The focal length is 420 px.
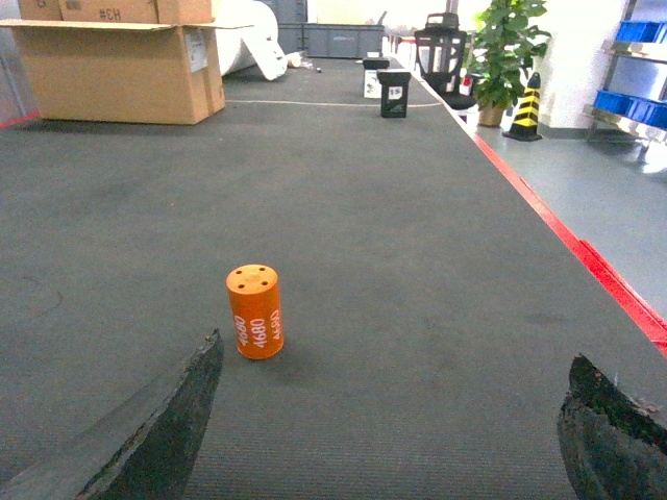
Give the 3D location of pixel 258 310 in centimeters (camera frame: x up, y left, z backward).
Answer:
(-4.5, 7.2, -36.8)

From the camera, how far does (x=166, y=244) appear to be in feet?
1.926

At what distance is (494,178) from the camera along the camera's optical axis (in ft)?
2.815

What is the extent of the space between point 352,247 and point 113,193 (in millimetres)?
462

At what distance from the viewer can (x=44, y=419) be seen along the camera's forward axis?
33.8 centimetres

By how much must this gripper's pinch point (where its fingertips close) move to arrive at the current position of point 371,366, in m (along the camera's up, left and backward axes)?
(-0.077, -0.020, -0.294)

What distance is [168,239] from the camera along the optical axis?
1.979 ft

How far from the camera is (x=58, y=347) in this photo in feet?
1.334

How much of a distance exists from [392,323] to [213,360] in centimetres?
36.7

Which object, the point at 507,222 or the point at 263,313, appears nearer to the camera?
the point at 263,313

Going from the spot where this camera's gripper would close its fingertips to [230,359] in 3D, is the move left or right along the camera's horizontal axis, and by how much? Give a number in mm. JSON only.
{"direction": "left", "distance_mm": 113}

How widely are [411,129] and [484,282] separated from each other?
0.768m

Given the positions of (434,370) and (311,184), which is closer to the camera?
(434,370)

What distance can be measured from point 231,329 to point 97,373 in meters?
0.125

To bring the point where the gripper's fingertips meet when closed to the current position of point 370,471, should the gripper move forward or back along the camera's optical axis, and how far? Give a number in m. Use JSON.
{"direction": "forward", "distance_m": 0.211}

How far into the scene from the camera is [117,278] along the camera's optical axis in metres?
0.509

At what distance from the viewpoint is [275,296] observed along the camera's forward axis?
37.7 cm

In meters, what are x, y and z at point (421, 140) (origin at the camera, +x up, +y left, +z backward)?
(0.311, -0.209, -1.084)

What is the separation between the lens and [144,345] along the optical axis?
1.352 ft

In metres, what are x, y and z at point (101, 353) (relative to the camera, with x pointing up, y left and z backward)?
(-0.090, 0.230, -0.401)

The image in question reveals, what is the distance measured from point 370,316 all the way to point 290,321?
3.43 inches

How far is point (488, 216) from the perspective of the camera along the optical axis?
27.43 inches

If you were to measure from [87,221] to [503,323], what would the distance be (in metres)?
0.615

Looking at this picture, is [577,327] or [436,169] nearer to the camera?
[577,327]

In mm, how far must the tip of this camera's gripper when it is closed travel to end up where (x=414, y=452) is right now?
260

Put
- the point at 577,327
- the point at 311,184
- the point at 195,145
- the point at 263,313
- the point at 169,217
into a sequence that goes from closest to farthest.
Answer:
the point at 263,313 → the point at 577,327 → the point at 169,217 → the point at 311,184 → the point at 195,145

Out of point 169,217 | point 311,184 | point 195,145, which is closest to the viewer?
point 169,217
